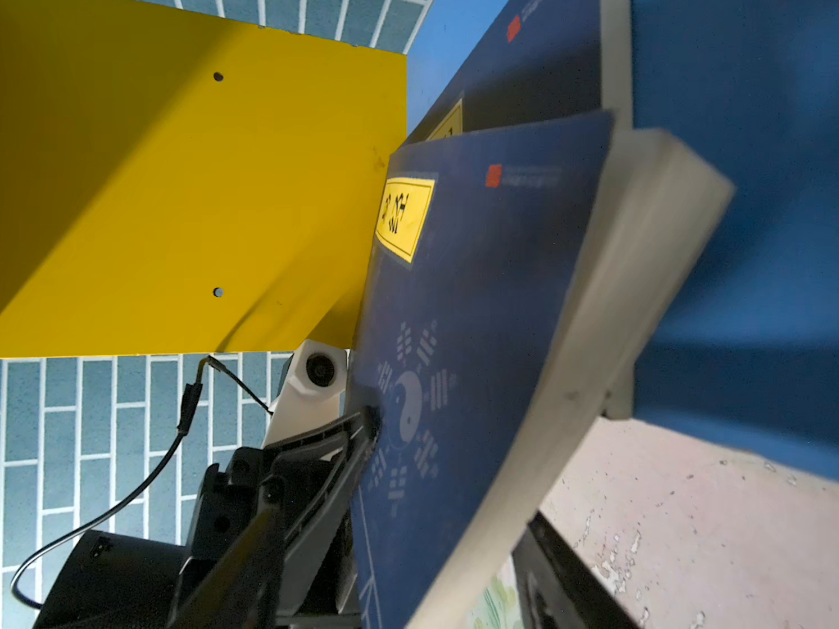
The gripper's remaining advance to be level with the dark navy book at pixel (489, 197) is 5 centimetres.
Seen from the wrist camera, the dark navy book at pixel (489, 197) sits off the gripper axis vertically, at 7 centimetres up.
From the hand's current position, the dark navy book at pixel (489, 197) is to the right.
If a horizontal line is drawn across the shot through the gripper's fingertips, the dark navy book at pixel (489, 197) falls above it.
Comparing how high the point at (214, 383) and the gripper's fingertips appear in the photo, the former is higher.
